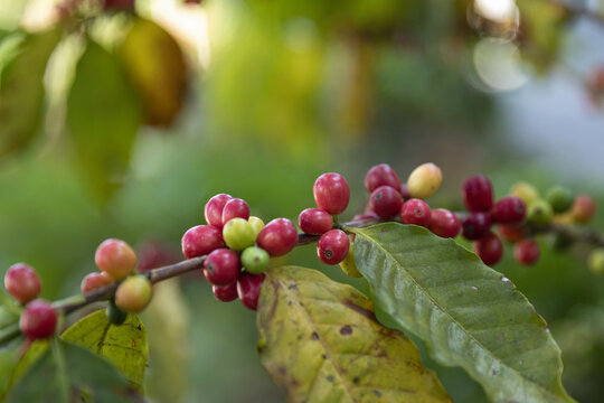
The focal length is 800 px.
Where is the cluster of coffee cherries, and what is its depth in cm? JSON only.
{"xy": [237, 247], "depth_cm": 27.9}
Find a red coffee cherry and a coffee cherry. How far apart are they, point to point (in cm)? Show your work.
Red coffee cherry: at (201, 241), depth ≈ 28.4 cm
Coffee cherry: at (331, 193), depth ≈ 29.4 cm
Gap in the image plane ≈ 5.0 cm
Depth gap = 29.4 − 28.4 = 1.0 cm
Total distance = √(gap in the image plane² + depth gap²) = √(5.0² + 1.0²) = 5.1 cm
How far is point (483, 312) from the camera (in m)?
0.27
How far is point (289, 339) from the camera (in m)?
0.26
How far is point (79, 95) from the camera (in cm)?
53.0
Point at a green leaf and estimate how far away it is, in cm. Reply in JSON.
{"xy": [102, 119], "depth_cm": 54.3}
